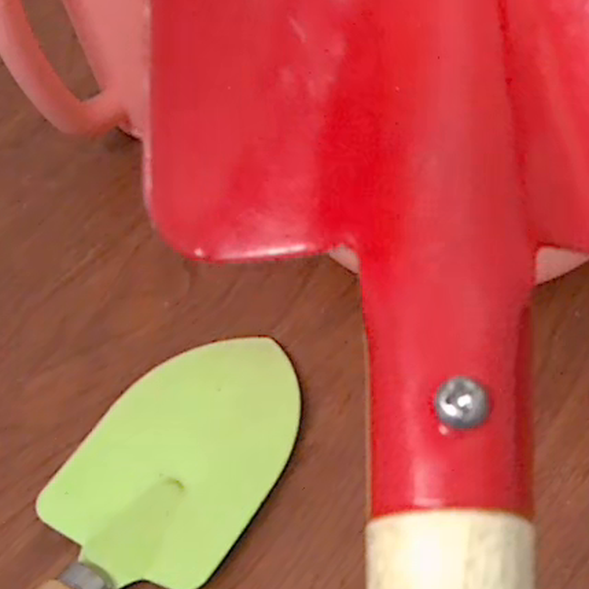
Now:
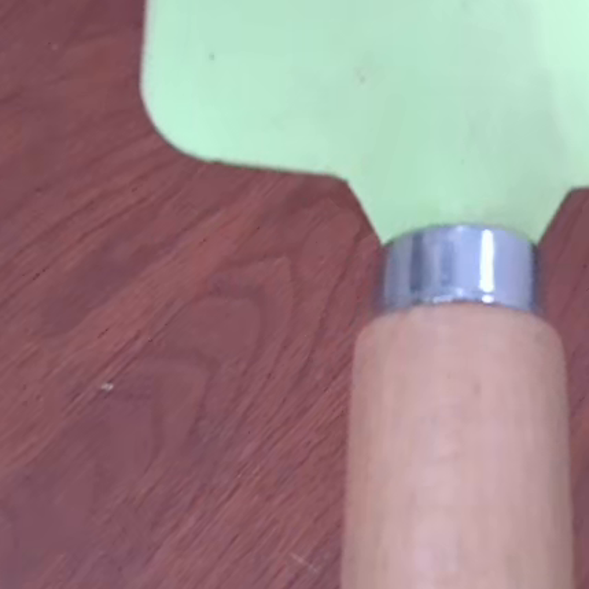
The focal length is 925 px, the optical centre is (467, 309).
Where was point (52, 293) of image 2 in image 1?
[6, 572]
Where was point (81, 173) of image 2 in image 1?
[35, 474]
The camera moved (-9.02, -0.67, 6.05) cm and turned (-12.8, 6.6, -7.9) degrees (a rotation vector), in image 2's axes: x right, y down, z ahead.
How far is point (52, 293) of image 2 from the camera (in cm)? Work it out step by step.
Match in image 1: (6, 572)
Lens distortion: small, but non-square pixels can throw off triangulation
Depth by eye: about 24.6 cm
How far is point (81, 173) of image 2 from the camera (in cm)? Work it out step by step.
Match in image 1: (35, 474)
Lens distortion: small, but non-square pixels can throw off triangulation
Depth by eye: about 26.5 cm
